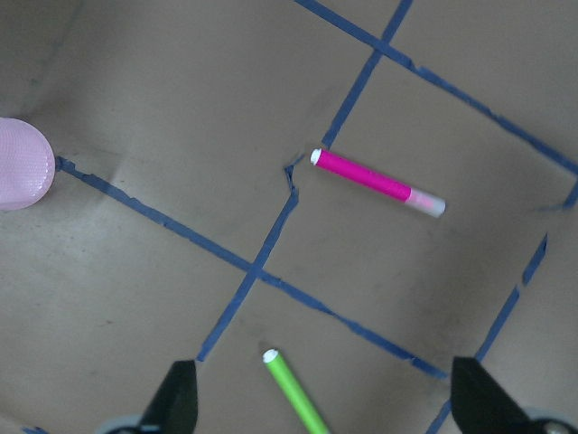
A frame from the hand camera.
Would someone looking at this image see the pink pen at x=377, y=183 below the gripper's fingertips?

No.

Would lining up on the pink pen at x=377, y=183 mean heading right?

Yes.

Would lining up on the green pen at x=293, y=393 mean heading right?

No.

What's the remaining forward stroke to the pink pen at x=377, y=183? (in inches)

8.8 inches.

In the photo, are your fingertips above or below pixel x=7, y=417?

Above.

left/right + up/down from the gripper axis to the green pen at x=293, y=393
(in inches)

0.4 inches to the left, then 5.0 inches down.

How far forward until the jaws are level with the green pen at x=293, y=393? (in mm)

218 millimetres.

